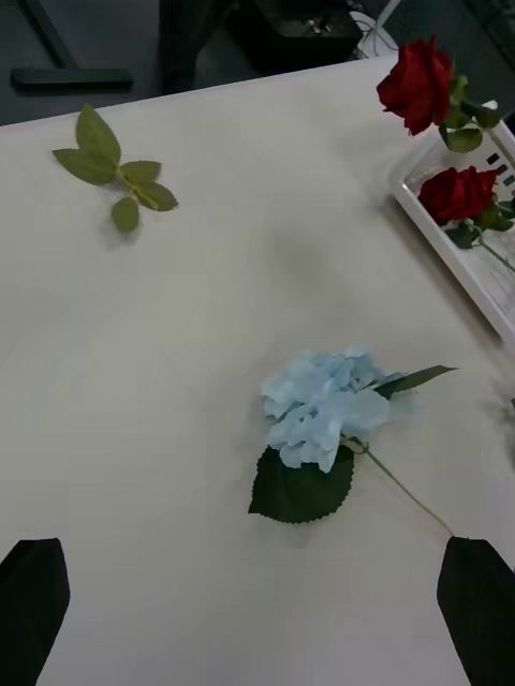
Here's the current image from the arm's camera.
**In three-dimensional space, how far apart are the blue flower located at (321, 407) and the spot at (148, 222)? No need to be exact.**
0.26 meters

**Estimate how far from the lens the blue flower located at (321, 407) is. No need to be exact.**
0.36 meters

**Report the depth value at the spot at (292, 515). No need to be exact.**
0.38 meters

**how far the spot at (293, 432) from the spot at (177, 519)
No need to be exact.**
0.12 meters

